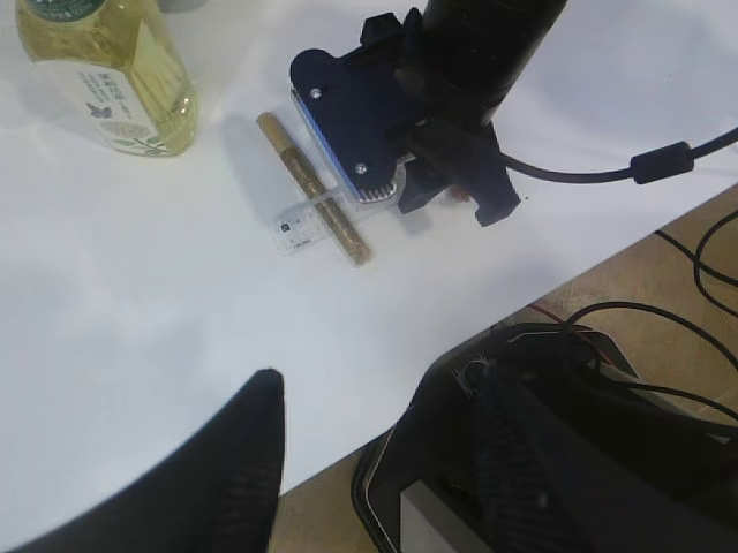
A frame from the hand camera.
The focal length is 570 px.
Q1. I want to know how far the spot at 155,366 is from the camera. Give it in metres.
A1. 0.377

Q2. Give me the range from the camera to the spot at 286,221. Give it in metres.
A2. 0.403

Q3. Find the distance between the spot at 105,294 and the camera. Give it in metres.
A3. 0.383

Q4. What depth would a depth sensor at the camera report for the spot at 70,372? Give it in metres.
A4. 0.372

Q5. Tell me the distance from the viewpoint to the spot at 279,213. Give it in metres.
A5. 0.404

Q6. Along the viewing direction, how far away is the spot at 360,237? Give it in metres.
A6. 0.402

